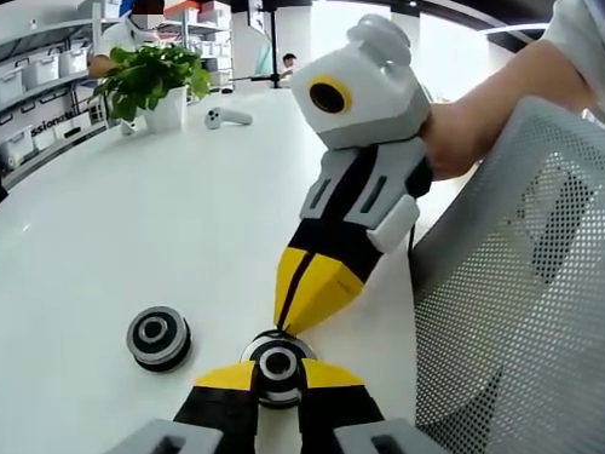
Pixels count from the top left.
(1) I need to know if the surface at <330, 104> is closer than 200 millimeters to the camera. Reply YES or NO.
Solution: YES.
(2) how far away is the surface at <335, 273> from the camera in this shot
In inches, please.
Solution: 5 inches.
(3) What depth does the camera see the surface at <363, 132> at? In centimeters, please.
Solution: 15 centimeters.
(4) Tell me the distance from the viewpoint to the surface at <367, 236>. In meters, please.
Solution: 0.13 meters.
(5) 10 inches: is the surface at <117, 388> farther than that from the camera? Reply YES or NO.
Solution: NO.
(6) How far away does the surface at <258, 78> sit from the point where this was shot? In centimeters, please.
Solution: 167 centimeters.
